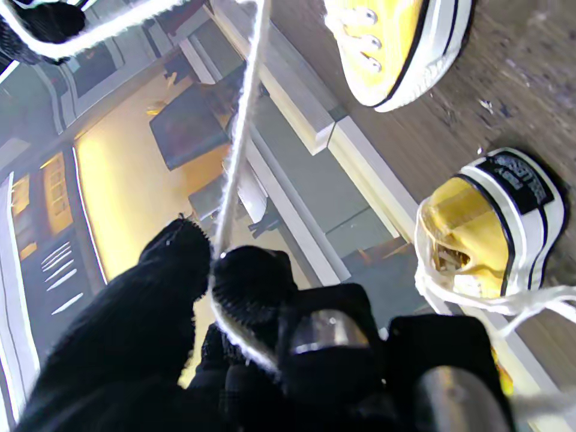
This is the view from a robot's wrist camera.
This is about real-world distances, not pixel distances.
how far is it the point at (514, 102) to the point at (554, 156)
3.4 cm
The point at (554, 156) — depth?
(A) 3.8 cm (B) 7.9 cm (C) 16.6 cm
C
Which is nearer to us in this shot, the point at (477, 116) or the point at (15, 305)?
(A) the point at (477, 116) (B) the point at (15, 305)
A
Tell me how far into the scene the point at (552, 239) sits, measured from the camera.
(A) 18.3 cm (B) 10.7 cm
A
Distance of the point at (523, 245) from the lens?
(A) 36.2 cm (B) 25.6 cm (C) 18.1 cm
C
